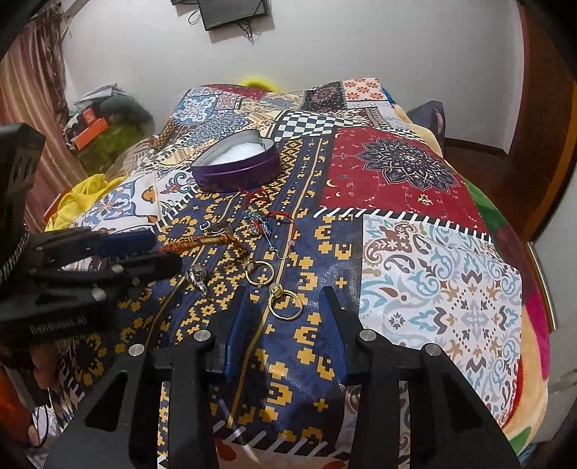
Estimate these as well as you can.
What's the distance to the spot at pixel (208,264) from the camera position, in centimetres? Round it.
16 cm
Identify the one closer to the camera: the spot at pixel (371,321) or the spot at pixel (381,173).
the spot at pixel (371,321)
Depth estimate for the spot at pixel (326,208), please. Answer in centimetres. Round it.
17 cm
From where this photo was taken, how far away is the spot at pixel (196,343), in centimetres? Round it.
7 cm
